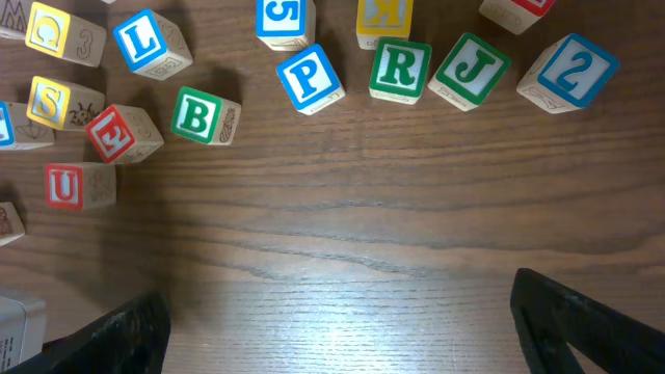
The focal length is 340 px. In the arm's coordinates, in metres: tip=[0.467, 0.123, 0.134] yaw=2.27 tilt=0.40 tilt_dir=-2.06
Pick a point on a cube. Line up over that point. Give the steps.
Cube: at (472, 71)
Going straight down, the gripper lands at: (361, 224)
Gap right in the picture ≈ 0.061 m
Gap up in the picture ≈ 0.093 m
Picture right, in the arm's axes = (cos(yaw), sin(yaw)) = (cos(2.27), sin(2.27)) = (-0.644, 0.765)
Picture up, in the arm's axes = (-sin(yaw), cos(yaw)) = (-0.765, -0.644)
Move = gap right × picture right + gap up × picture up = 0.061 × (-0.644, 0.765) + 0.093 × (-0.765, -0.644) = (-0.110, -0.013) m
Goal = tip + move = (0.467, 0.123) + (-0.110, -0.013) = (0.357, 0.110) m
Length of the move = √((-0.110)² + (-0.013)²) = 0.111 m
Lined up to begin with (within 0.02 m)? 0.111 ≥ 0.02, so no
